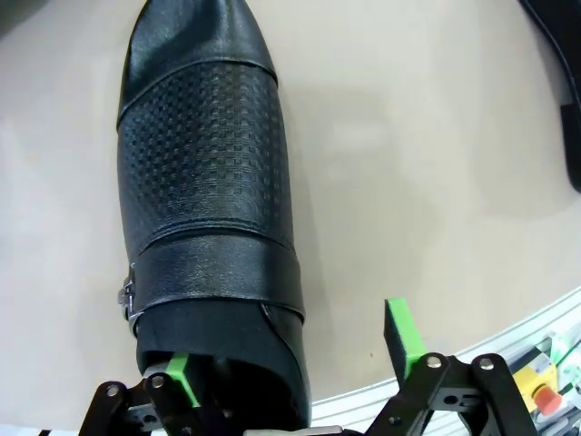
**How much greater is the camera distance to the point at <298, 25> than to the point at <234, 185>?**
Approximately 38 millimetres.

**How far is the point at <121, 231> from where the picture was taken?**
Approximately 188 millimetres.

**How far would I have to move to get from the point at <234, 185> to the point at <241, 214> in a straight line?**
Approximately 12 millimetres.

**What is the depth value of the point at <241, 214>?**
Approximately 121 millimetres.

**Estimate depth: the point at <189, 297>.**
Approximately 107 millimetres.

